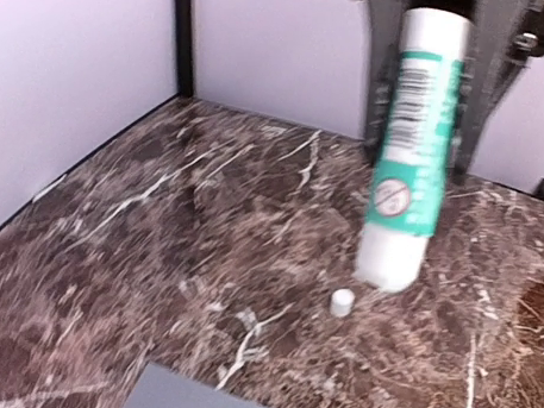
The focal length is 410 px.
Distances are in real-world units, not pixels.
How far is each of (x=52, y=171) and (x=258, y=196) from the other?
1.087 feet

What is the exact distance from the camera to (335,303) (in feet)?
1.28

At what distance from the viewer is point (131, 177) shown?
56.5 cm

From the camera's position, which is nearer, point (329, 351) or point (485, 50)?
point (485, 50)

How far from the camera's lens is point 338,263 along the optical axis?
1.483ft

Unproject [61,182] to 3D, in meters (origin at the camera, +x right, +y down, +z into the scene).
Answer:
(-0.314, -0.034, 0.555)

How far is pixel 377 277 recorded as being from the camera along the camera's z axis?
10.8 centimetres

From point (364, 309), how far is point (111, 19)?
0.58 m

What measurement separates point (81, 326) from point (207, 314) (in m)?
0.13

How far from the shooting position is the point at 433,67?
0.10 m

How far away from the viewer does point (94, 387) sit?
32.1 centimetres

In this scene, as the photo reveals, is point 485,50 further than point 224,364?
No

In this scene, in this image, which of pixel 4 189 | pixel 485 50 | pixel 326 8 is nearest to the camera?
pixel 485 50

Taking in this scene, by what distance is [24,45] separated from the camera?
45.9cm

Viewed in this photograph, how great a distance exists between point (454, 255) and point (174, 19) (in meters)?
0.66

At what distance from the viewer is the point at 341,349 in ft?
1.20

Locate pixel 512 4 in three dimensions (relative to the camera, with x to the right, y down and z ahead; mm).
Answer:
(61, -53, 85)

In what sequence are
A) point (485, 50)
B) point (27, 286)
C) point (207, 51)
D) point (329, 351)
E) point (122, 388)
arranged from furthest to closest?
point (207, 51)
point (27, 286)
point (329, 351)
point (122, 388)
point (485, 50)

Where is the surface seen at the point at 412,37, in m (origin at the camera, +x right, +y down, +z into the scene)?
(0.037, -0.045, 0.098)

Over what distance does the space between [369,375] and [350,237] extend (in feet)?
0.60

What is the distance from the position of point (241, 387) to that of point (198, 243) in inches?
7.39

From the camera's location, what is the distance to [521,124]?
1.957 feet

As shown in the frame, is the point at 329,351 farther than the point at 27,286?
No
